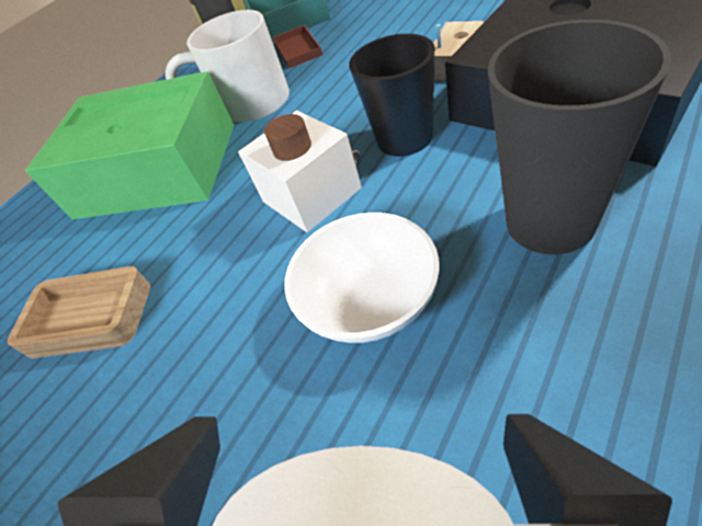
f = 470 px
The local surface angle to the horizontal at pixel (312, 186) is 90°.
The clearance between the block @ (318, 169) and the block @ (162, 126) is 5.6 cm.
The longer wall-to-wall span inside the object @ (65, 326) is 7.6 cm.
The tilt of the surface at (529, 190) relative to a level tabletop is 84°.
